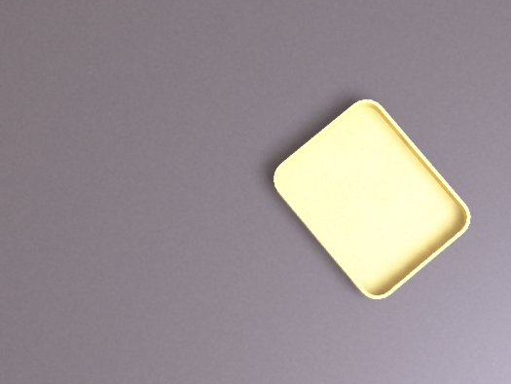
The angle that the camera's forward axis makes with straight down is 9 degrees.
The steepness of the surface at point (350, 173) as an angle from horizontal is 0 degrees.
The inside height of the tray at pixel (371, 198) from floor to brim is 0.4 inches.
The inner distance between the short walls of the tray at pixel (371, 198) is 3.8 inches.
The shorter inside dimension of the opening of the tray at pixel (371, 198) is 3.0 inches.
